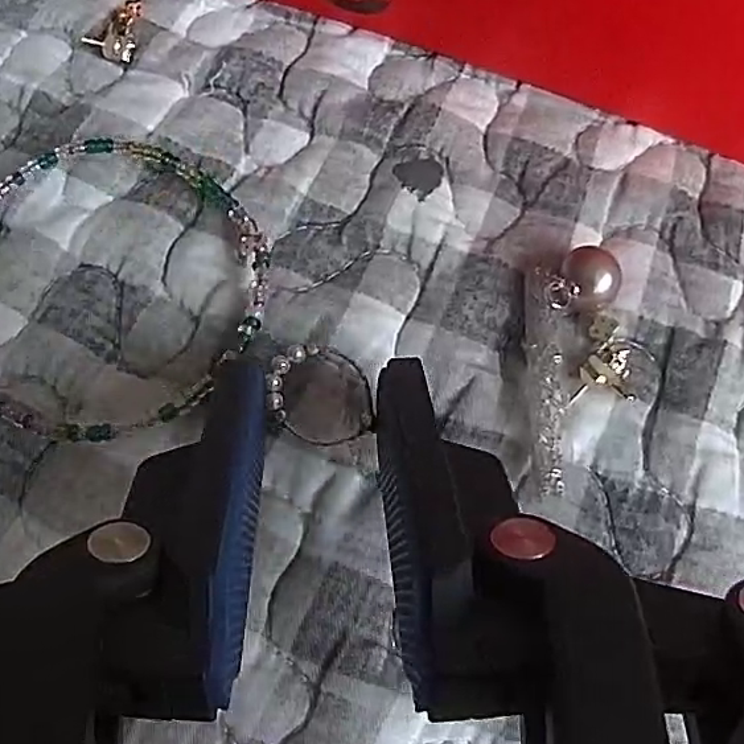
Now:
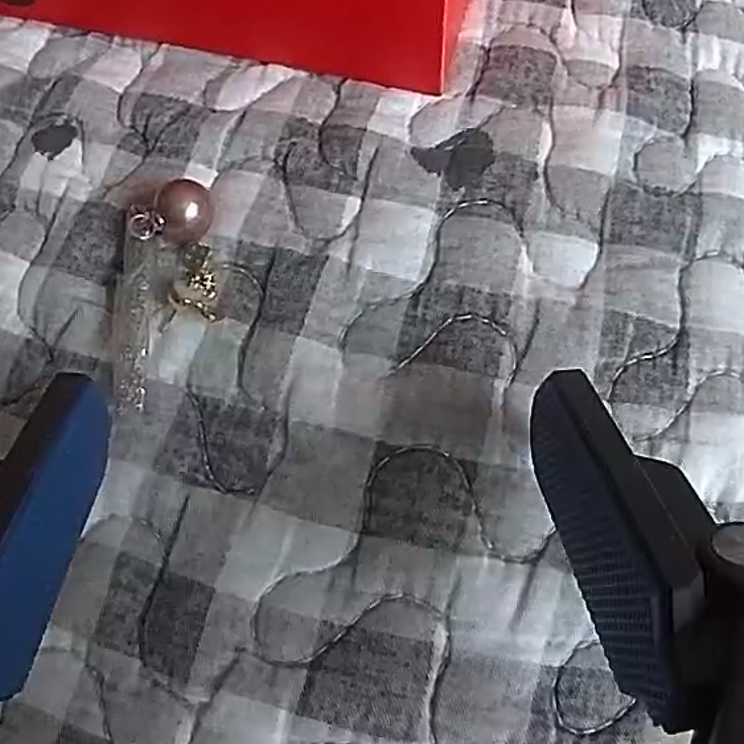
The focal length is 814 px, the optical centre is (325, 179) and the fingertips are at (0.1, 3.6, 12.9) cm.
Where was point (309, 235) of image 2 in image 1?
[701, 316]
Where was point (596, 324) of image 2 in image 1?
out of view
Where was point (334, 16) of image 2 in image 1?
[737, 95]
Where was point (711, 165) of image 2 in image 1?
out of view
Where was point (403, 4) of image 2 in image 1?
out of view
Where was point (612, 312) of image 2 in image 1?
out of view
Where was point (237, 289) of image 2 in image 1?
[640, 367]
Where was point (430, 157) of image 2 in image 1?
out of view
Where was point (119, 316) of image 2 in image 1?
[531, 390]
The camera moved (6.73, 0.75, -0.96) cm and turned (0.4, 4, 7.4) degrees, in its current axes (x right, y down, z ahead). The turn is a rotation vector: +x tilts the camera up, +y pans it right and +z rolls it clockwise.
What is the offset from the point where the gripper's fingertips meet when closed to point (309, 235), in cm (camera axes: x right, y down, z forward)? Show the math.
Same point in image 1: (701, 316)
Lens distortion: too large to triangulate
Estimated depth ≈ 15.5 cm
Right of the camera = (x - centre x) * depth / focal length = (309 - 325) * 15.5 / 814 = -0.3 cm
Down from the camera = (y - centre y) * depth / focal length = (235 - 179) * 15.5 / 814 = 1.1 cm
Offset = (right, down, depth) - fingertips = (-0.3, 1.1, 15.5) - (0.1, 3.6, 12.9) = (-0.4, -2.5, 2.6) cm
Would the fingertips close on that exact spot? no
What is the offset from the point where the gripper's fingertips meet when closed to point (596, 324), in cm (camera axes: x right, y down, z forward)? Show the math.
Same point in image 1: out of view, so can't triangulate
Estimated depth ≈ 13.7 cm
Right of the camera ≈ 4.8 cm
Down from the camera ≈ 2.6 cm
Offset = (right, down, depth) - fingertips = (4.8, 2.6, 13.7) - (0.1, 3.6, 12.9) = (4.7, -1.0, 0.8) cm
Would the fingertips close on that exact spot? maybe
